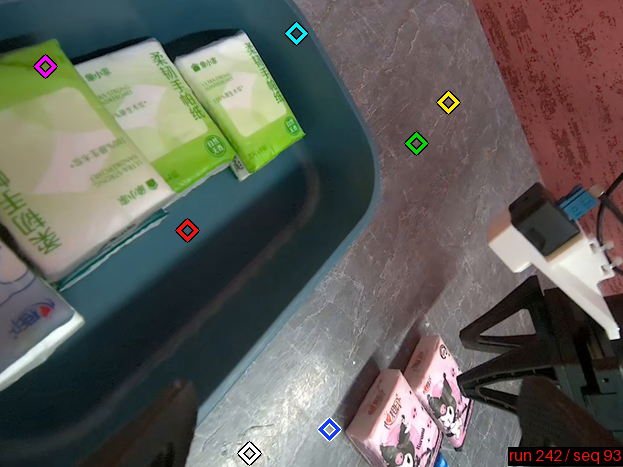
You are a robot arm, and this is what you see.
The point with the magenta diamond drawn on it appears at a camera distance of 14.3 cm.
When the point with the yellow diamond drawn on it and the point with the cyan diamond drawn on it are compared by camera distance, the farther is the point with the yellow diamond drawn on it.
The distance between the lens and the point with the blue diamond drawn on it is 25.9 cm.
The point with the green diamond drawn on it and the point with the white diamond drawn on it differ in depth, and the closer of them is the point with the white diamond drawn on it.
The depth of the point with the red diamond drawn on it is 22.0 cm.
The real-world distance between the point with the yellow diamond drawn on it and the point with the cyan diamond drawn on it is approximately 26.7 cm.
